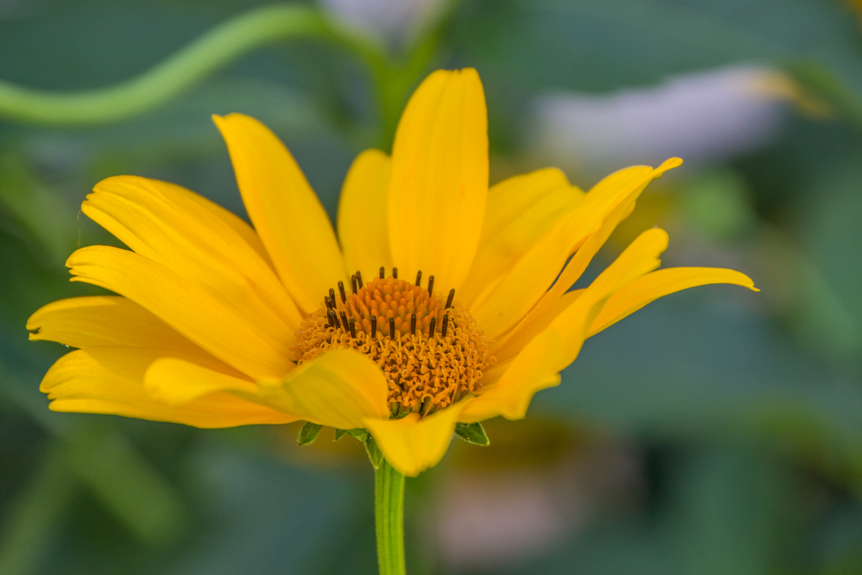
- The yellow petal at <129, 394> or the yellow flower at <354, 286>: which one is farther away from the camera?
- The yellow flower.
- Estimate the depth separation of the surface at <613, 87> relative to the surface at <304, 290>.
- About 54 millimetres.
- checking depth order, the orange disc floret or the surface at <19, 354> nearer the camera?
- The orange disc floret.
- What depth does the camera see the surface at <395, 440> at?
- About 93 millimetres.
